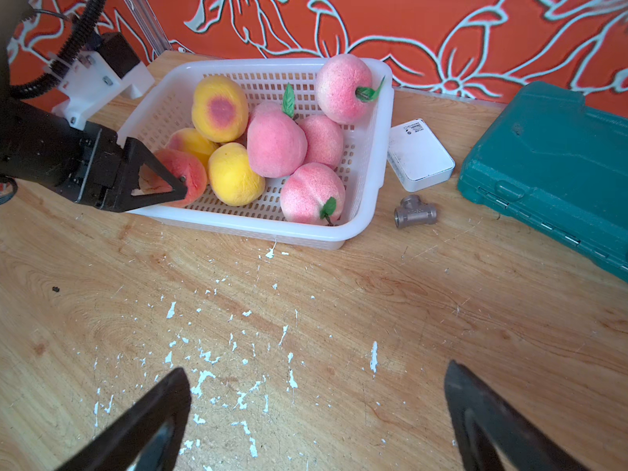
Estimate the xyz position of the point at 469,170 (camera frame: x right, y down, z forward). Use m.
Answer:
(0.190, -0.074, 0.318)

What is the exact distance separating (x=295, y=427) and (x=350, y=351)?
0.086 meters

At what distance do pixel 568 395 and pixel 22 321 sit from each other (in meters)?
0.645

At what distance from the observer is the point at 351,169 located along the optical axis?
1.310 feet

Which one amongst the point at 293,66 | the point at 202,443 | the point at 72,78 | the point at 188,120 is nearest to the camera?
the point at 72,78

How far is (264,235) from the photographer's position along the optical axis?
33.7 centimetres

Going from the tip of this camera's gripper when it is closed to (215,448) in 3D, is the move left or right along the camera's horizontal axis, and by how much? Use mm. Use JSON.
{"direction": "left", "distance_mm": 99}

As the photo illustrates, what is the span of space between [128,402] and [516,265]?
461mm

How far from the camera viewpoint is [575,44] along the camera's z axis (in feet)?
1.154

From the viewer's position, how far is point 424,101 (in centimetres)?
45.2

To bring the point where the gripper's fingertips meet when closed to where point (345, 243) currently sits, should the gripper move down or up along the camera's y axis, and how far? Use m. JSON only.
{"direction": "up", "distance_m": 0.039}

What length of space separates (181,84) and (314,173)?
0.972ft

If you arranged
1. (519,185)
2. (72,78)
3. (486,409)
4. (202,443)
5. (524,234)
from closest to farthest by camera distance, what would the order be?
(486,409) → (72,78) → (202,443) → (519,185) → (524,234)

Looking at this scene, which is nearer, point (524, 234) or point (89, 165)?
point (89, 165)

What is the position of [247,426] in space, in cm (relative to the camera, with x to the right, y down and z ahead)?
(-6.6, 17.8, 26.9)

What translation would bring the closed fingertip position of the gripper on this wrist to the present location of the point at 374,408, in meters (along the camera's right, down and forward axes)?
(0.057, 0.108, 0.163)

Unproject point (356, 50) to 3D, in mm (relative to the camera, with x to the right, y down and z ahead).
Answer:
(81, -328, 493)

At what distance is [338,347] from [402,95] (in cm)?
41.2

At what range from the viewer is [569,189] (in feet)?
0.906

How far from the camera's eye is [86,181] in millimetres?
237

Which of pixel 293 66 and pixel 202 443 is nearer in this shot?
pixel 202 443

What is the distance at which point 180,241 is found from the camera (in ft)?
1.283

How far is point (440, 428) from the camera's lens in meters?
0.244

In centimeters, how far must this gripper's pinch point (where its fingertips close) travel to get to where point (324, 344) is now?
20.7

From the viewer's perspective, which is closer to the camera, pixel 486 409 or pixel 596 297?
pixel 486 409

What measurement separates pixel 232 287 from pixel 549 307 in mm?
361

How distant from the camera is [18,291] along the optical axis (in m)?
0.394
